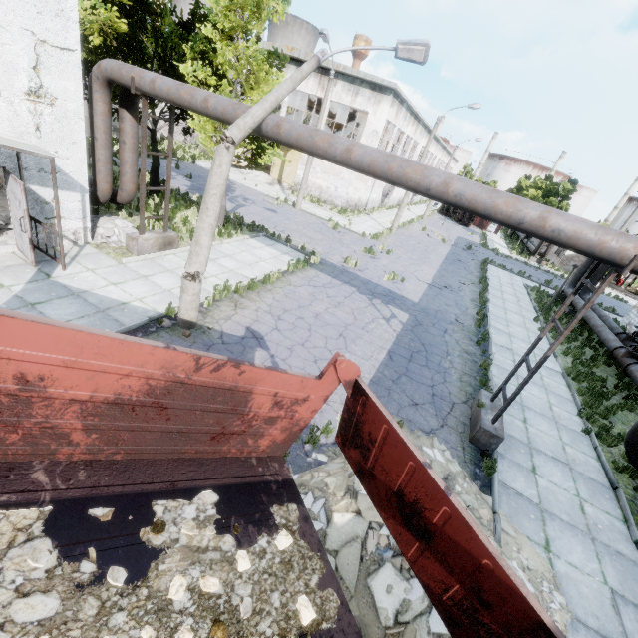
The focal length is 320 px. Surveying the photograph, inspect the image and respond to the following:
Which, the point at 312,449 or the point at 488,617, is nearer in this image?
the point at 488,617

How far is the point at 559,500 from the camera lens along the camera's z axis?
23.5 ft

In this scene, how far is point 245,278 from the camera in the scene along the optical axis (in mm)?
12000

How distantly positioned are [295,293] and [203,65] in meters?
9.36

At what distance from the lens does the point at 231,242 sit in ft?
48.2

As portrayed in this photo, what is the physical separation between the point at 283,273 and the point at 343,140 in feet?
23.1

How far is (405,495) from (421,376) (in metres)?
6.66

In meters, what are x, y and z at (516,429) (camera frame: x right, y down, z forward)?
(5.57, 3.10, 8.98)

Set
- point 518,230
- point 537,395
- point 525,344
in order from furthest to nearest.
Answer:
point 525,344 > point 537,395 > point 518,230

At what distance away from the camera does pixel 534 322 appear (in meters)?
17.9

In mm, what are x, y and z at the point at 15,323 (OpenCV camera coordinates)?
(-1925, 28, 2023)

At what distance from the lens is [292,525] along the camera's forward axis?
140 inches

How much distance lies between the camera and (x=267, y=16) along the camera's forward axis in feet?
36.5

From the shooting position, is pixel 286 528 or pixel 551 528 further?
pixel 551 528

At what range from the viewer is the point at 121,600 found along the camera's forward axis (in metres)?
2.24

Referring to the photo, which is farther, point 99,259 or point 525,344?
point 525,344

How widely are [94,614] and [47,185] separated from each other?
1103cm

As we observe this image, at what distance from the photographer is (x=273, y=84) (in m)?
12.1

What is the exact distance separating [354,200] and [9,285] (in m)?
25.6

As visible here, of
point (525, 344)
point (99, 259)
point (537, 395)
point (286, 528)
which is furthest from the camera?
point (525, 344)

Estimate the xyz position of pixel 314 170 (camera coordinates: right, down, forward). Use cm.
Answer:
(-42, -1373, 2958)

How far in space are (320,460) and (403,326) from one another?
7.55 m

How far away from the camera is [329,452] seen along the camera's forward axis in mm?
6395
